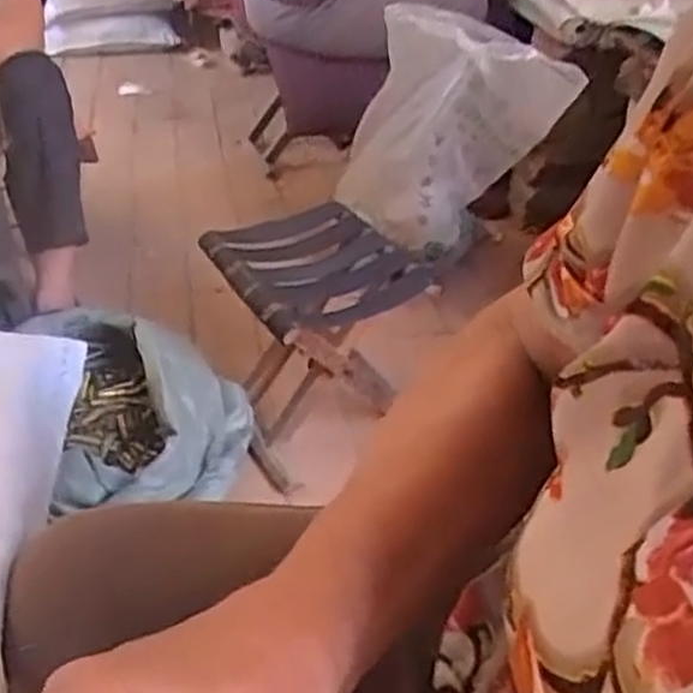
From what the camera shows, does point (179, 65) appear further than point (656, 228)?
Yes

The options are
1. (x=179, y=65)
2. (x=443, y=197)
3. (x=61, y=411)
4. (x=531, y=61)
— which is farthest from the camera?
(x=179, y=65)

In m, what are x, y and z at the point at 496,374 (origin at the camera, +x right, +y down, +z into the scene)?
(0.065, 0.012, 0.376)

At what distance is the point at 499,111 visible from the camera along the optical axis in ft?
4.522

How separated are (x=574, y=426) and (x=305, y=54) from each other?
5.671 ft

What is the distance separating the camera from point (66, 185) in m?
1.360

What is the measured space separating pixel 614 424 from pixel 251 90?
238.5 cm

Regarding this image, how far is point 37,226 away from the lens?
4.379 ft

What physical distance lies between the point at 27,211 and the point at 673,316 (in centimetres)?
121.6

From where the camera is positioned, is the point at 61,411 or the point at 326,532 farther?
the point at 61,411

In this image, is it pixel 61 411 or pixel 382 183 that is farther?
pixel 382 183

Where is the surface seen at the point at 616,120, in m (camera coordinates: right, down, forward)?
(0.543, -0.455, 1.734)

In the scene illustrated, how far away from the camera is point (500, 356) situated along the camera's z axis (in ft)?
1.255

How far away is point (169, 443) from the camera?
1.111m

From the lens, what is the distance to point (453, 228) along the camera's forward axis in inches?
61.88

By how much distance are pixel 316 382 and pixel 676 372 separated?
1.042 m

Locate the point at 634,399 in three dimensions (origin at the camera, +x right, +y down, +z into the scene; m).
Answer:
(0.084, 0.015, 0.253)

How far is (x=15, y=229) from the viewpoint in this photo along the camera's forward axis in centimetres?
130.6

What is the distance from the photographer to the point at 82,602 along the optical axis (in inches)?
16.44

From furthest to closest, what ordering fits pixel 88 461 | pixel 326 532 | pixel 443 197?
1. pixel 443 197
2. pixel 88 461
3. pixel 326 532

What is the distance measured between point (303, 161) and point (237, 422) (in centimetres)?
100.4

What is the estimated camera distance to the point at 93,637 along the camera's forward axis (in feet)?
1.369

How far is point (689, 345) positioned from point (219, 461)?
1.033m
